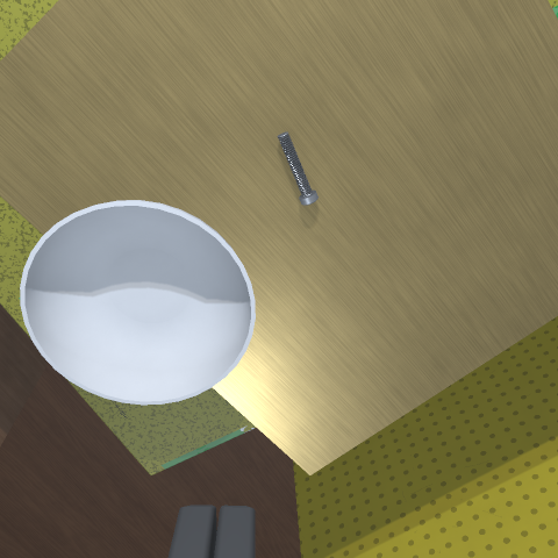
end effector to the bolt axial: 11.3 in
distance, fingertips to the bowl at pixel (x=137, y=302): 12.5 in
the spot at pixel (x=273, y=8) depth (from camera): 13.3 in
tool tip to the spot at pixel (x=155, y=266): 12.1 in
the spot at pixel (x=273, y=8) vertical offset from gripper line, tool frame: 3.4 in up
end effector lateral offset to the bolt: 0.9 in right
